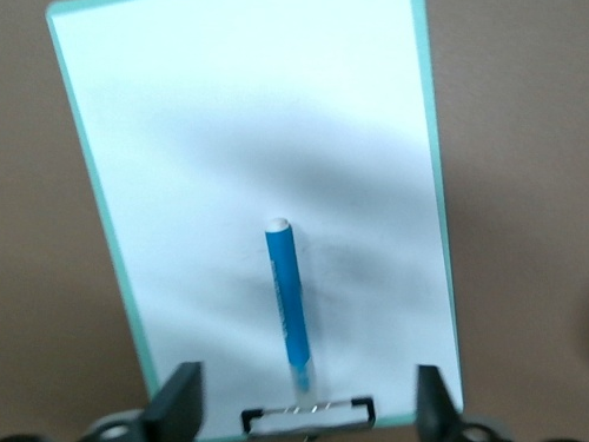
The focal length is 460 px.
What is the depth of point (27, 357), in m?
0.324
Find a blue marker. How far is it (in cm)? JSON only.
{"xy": [278, 232], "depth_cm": 28.2}
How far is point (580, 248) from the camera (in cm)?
29.5
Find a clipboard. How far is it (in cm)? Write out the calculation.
Position in the image: (242, 98)
Opposite edges: (105, 233), (441, 177)
Span in the image = sqrt((441 - 105)^2 + (233 - 177)^2) = 341 px
True span: about 22.2 cm
Depth = focal length * true span / span in the image = 460 * 22.2 / 341 = 29.9 cm
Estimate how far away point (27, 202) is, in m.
0.298
